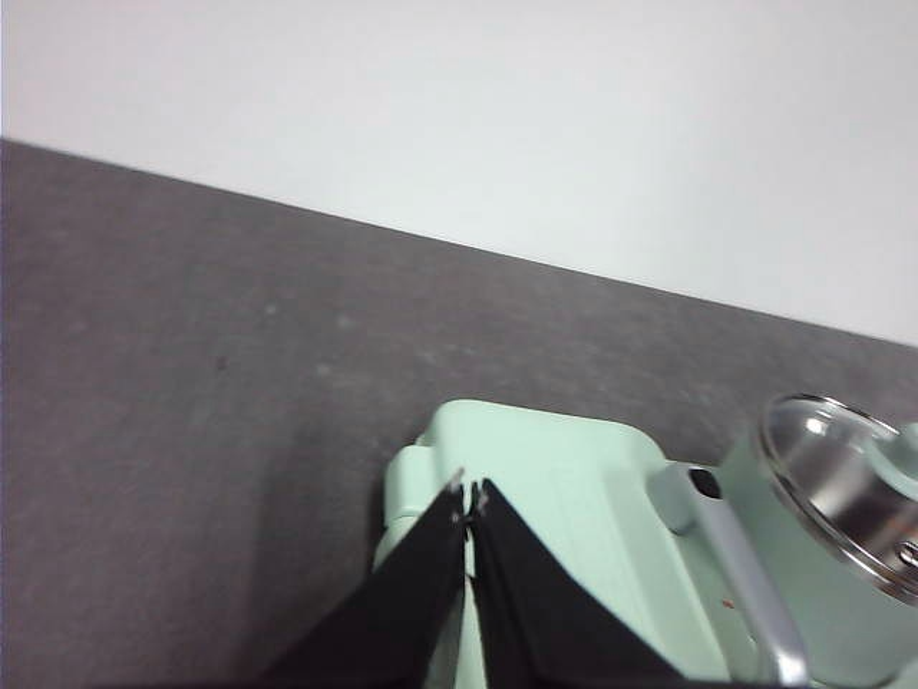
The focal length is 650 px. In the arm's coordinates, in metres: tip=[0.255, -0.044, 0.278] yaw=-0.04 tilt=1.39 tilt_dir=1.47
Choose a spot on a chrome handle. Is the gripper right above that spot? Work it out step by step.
Chrome handle: at (683, 491)
Spot straight below the gripper: below the picture
Error right in the picture ≈ 0.166 m
Error up in the picture ≈ 0.171 m
Picture right, in the arm's axes = (cos(yaw), sin(yaw)) = (cos(-0.04), sin(-0.04)) = (0.999, -0.040)
Picture up, in the arm's axes = (-sin(yaw), cos(yaw)) = (0.040, 0.999)
Move = error right × picture right + error up × picture up = 0.166 × (0.999, -0.040) + 0.171 × (0.040, 0.999) = (0.173, 0.164) m
Target = tip + move = (0.255, -0.044) + (0.173, 0.164) = (0.428, 0.120) m
Distance to move = √(0.173² + 0.164²) = 0.238 m
Lined up (within 0.02 m)? 0.238 ≥ 0.02, so no
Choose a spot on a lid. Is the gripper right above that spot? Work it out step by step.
Lid: at (824, 448)
Spot straight below the gripper: below the picture
Error right in the picture ≈ 0.286 m
Error up in the picture ≈ 0.238 m
Picture right, in the arm's axes = (cos(yaw), sin(yaw)) = (cos(-0.04), sin(-0.04)) = (0.999, -0.040)
Picture up, in the arm's axes = (-sin(yaw), cos(yaw)) = (0.040, 0.999)
Move = error right × picture right + error up × picture up = 0.286 × (0.999, -0.040) + 0.238 × (0.040, 0.999) = (0.295, 0.226) m
Target = tip + move = (0.255, -0.044) + (0.295, 0.226) = (0.550, 0.182) m
Distance to move = √(0.295² + 0.226²) = 0.372 m
Lined up (within 0.02 m)? 0.372 ≥ 0.02, so no
